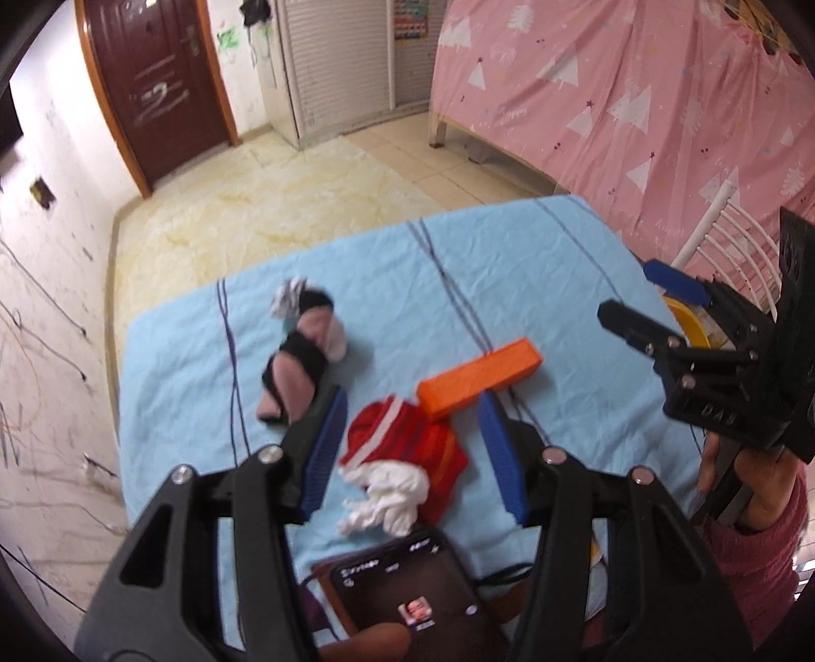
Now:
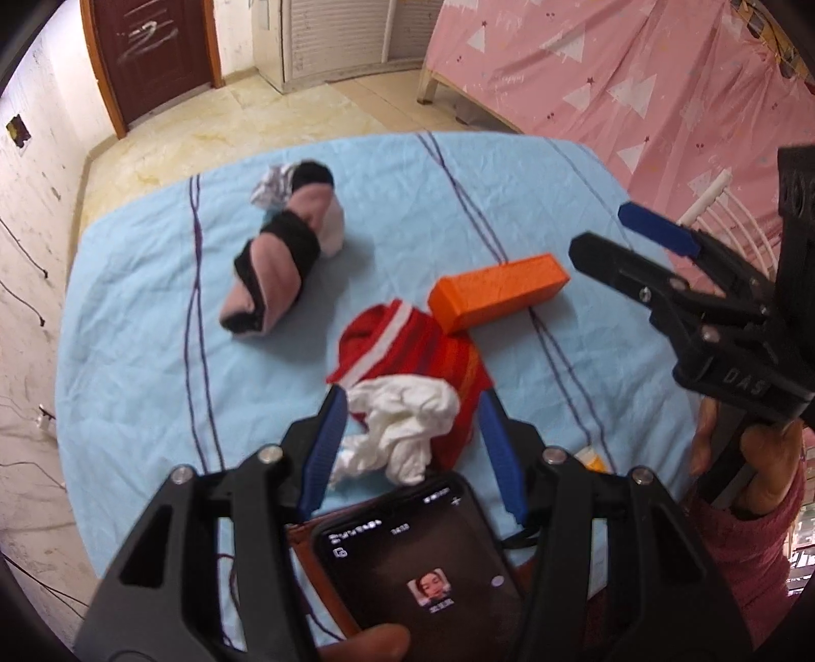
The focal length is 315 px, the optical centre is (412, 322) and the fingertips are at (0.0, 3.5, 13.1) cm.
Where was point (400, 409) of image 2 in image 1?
[387, 486]
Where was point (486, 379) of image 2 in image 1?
[462, 457]
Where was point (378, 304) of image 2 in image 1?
[376, 400]
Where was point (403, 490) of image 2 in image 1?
[395, 540]
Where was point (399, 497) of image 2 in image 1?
[392, 545]
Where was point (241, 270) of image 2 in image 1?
[267, 384]
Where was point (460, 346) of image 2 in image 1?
[440, 433]
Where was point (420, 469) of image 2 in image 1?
[407, 526]
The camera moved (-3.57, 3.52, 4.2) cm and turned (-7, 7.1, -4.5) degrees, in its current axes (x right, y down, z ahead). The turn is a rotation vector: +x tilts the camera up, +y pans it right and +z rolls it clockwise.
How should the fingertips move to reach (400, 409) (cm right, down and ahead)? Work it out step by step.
In image 1: (387, 486)
Lens distortion: large, but it mostly cancels out here
Corrected for the turn = (387, 486) rotated by (7, -7.1, 4.5) degrees = (339, 439)
Disparity in x = 339 − 400 = -61 px
Pixels from centre = 339 − 412 = -73 px
Depth = (focal length × move right − pixels from centre × move ahead) / disparity = (315 × (-3.57) − (-73) × 4.2) / (-61) = (-1124.55 − (-306.6)) / (-61) = -817.95 / (-61) = 13.4 cm
Right of the camera = (x − centre x) × depth / focal length = (400 − 412) × 13.4 / 315 = -0.5 cm
Down from the camera = (y − centre y) × depth / focal length = (409 − 322) × 13.4 / 315 = 3.7 cm
Offset = (right, down, depth) − fingertips = (-0.5, 3.7, 13.4) − (0.0, 3.5, 13.1) = (-0.5, 0.2, 0.3) cm
Between the fingers? yes
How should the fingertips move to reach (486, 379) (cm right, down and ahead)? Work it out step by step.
In image 1: (462, 457)
Lens distortion: small
Corrected for the turn = (462, 457) rotated by (7, -7.1, 4.5) degrees = (413, 414)
Disparity in x = 413 − 486 = -73 px
Pixels from centre = 413 − 412 = 1 px
Depth = (focal length × move right − pixels from centre × move ahead) / disparity = (315 × (-3.57) − 1 × 4.2) / (-73) = (-1124.55 − 4.2) / (-73) = -1128.75 / (-73) = 15.5 cm
Right of the camera ≈ 3.7 cm
Down from the camera ≈ 2.9 cm
Offset = (right, down, depth) − fingertips = (3.7, 2.9, 15.5) − (0.0, 3.5, 13.1) = (3.7, -0.6, 2.4) cm
Between the fingers? no
